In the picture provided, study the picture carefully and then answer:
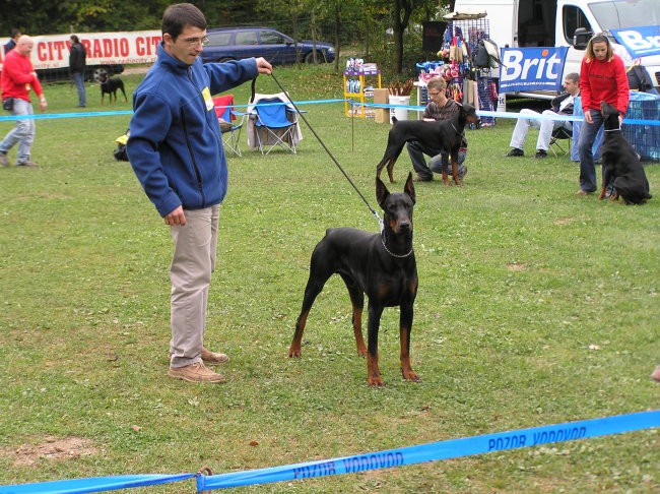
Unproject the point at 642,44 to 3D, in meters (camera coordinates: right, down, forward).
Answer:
(5.19, -3.37, 14.10)

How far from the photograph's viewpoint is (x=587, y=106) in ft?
31.8

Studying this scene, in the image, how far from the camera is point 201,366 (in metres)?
5.05

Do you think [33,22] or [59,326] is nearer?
[59,326]

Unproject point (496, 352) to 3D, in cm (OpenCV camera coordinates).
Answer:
(103, 65, 528)

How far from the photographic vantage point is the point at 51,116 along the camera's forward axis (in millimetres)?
15078

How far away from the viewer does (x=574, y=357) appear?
5.09 m

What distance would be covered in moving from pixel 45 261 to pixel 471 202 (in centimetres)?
490

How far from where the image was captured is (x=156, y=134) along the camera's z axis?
4496 millimetres

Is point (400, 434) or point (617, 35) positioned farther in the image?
point (617, 35)

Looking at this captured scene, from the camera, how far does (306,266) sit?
7555 mm

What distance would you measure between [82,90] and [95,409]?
2237 cm

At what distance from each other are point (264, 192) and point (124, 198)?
6.12 ft

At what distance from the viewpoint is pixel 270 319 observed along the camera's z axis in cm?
617

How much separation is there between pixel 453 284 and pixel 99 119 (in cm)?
1726

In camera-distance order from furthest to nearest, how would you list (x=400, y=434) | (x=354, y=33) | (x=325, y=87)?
(x=354, y=33) → (x=325, y=87) → (x=400, y=434)

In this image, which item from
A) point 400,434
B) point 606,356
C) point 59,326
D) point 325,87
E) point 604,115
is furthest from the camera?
point 325,87

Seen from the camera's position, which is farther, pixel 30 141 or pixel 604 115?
pixel 30 141

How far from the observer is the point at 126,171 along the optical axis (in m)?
13.6

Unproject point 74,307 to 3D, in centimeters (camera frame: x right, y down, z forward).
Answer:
(-199, 47, 661)

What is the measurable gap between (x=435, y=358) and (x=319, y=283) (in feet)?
2.82

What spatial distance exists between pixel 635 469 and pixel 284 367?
7.31 feet

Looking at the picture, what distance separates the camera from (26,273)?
7617 mm
